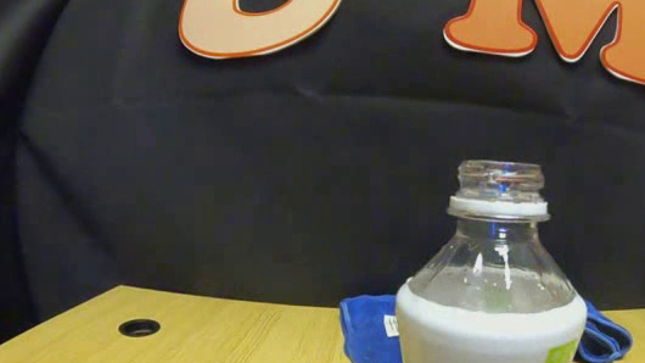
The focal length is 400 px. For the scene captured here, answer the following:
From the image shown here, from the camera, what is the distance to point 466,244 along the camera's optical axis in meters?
0.109

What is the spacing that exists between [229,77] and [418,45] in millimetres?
253

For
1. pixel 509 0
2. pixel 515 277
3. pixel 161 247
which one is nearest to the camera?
pixel 515 277

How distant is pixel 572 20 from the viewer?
405 millimetres

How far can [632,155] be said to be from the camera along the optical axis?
41.3 cm

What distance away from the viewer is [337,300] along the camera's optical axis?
529 mm

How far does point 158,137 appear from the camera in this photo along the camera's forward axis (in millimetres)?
552

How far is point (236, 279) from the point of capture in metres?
0.554

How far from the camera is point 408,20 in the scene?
1.506ft

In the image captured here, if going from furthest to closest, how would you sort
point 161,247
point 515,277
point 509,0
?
point 161,247, point 509,0, point 515,277

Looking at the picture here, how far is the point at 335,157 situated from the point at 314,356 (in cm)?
27.3

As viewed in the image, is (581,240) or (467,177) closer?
(467,177)

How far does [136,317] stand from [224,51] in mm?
418

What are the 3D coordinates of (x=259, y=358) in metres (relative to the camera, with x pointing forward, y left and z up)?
(0.374, 0.079, -0.205)

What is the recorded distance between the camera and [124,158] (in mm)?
571

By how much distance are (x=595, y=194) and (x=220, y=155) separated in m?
0.519

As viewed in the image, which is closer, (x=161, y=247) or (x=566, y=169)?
(x=566, y=169)

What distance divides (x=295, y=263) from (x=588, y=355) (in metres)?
0.400

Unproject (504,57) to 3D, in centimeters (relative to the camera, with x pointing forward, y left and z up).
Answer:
(43.6, -21.5, 18.8)

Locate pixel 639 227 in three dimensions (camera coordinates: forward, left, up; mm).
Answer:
(419, -449, -60)

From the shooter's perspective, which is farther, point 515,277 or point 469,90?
point 469,90

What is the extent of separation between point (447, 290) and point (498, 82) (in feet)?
1.399

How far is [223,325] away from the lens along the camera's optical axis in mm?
462
